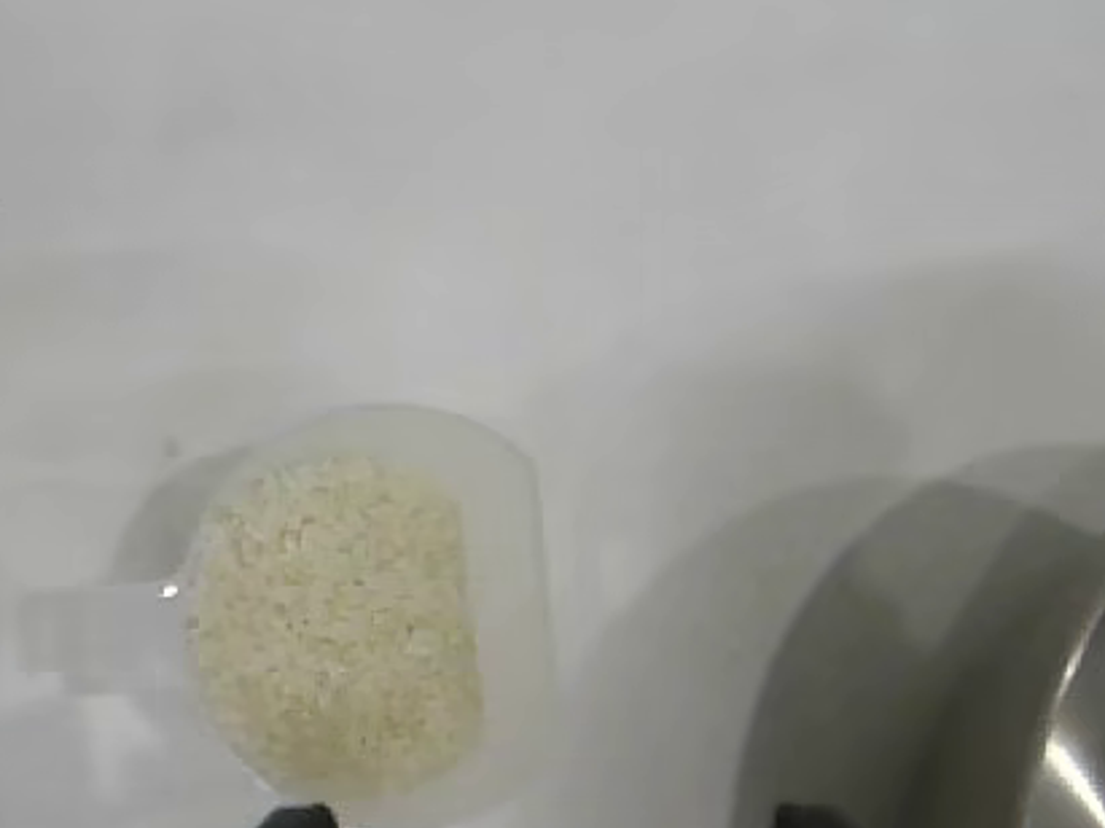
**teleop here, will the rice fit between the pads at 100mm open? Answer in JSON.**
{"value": true}

